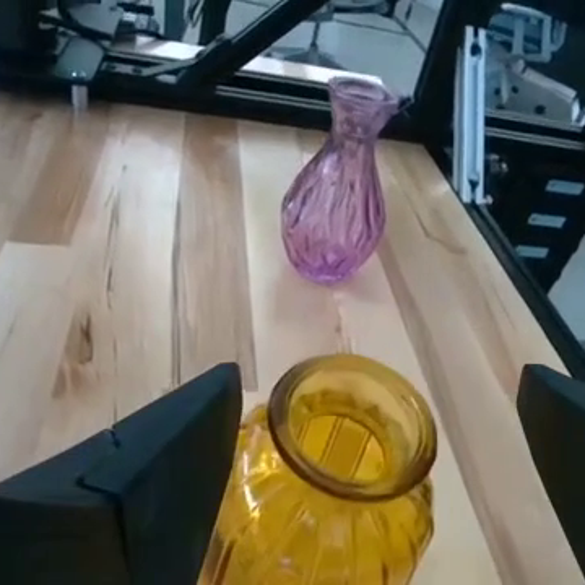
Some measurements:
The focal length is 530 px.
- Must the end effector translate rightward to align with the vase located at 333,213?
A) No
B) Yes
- A)
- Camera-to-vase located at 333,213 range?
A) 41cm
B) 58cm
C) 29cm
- C)
